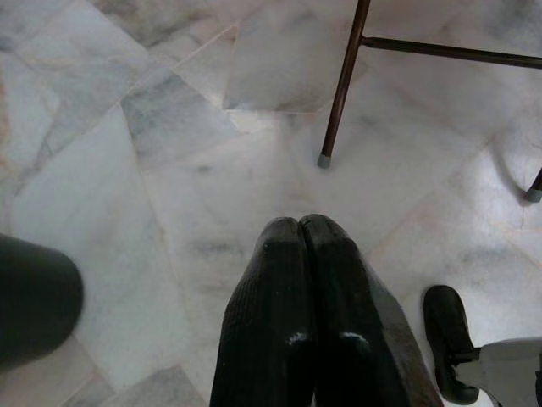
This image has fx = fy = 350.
Tell me which of the marble floor at (169, 170) and the point at (361, 30) sits nearer to the lens.
the point at (361, 30)

Compute the depth of the point at (337, 264) in camera coordinates. Answer in centimeters. A rough figure will do.
7cm

I want to know how far the point at (95, 354) is from the camera. Answer in centimeters. A rough figure will do.
66cm

how far apart the marble floor at (169, 170) and the point at (21, 153)
Answer in centimeters. A rough figure will do.
37cm

What distance is there between the point at (259, 196) and the point at (361, 30) in centimeters? A rough figure will do.
36cm

Depth to the point at (21, 153), please. Answer in centimeters. A rough figure will do.
80cm

Taking depth into account, what's the distance between the point at (306, 105) and the point at (180, 311) in centimeters? A rough figure will do.
50cm

Q: distance between the point at (337, 264) and the point at (95, 354) in centimeters? A rough figure will do.
75cm

